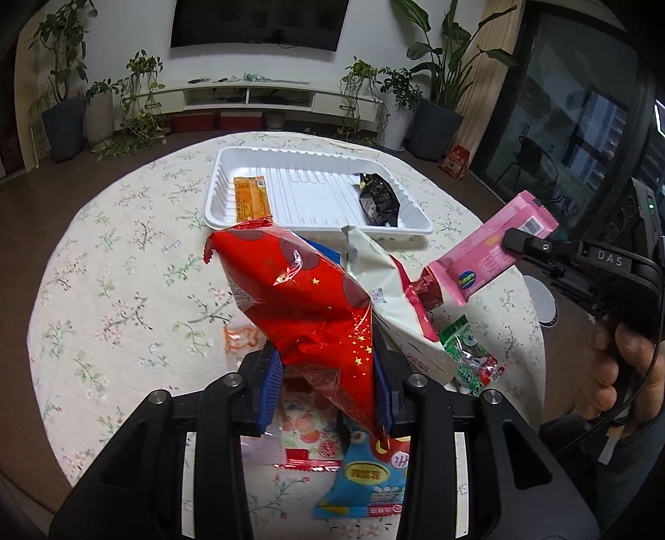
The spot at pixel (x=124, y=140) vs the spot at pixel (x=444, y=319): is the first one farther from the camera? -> yep
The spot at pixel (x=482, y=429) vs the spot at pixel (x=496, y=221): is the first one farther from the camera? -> nope
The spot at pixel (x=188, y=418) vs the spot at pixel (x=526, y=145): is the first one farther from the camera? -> nope
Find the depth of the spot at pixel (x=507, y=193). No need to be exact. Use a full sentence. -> From the viewpoint of this photo, the spot at pixel (x=507, y=193) is 78 in away.
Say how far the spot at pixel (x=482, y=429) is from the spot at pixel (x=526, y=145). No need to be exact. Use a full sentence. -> From the spot at pixel (x=482, y=429) to the spot at pixel (x=526, y=145) it is 115 in.
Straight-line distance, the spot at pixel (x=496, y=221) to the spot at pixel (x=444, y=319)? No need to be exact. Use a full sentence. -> The segment joining the spot at pixel (x=496, y=221) and the spot at pixel (x=444, y=319) has a length of 4 in.
